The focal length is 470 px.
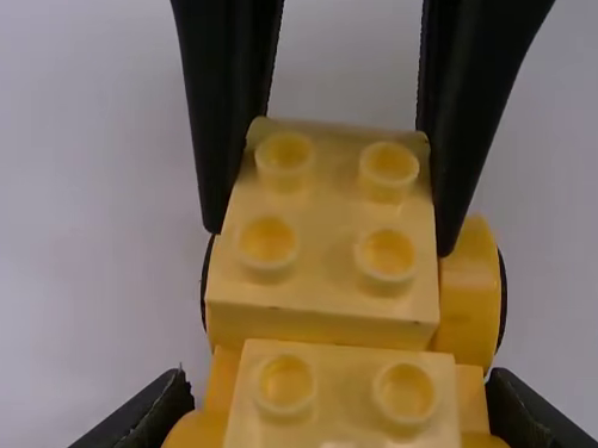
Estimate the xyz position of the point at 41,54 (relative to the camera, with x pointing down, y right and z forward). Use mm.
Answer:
(-69, -105, 195)

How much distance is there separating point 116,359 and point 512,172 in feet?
0.413

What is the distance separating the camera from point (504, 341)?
110 millimetres

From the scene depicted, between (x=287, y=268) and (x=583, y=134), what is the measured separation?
13.7 centimetres

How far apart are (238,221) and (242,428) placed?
30 mm

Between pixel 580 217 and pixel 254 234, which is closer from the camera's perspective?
pixel 254 234

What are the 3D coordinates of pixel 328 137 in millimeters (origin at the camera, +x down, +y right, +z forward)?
(-15, 5, 80)

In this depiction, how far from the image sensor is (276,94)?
0.173 meters

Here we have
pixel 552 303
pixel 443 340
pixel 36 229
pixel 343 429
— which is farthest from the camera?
pixel 36 229

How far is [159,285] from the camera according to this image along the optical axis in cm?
12.5

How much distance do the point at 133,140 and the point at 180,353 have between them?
81 mm

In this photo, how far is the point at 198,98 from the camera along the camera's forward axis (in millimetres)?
68

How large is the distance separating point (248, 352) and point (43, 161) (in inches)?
4.80

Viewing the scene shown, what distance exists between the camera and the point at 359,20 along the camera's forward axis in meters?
0.203

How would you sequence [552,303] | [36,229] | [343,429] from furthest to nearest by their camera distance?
[36,229]
[552,303]
[343,429]

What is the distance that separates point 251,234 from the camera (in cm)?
7.2

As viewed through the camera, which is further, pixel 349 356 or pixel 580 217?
pixel 580 217

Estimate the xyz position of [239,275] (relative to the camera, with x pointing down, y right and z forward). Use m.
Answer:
(0.008, -0.009, 0.070)

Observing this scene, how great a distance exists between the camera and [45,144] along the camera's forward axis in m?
0.161

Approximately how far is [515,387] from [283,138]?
0.194 feet

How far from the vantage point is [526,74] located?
176mm

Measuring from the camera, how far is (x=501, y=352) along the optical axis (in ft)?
0.356

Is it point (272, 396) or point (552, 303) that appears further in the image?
point (552, 303)
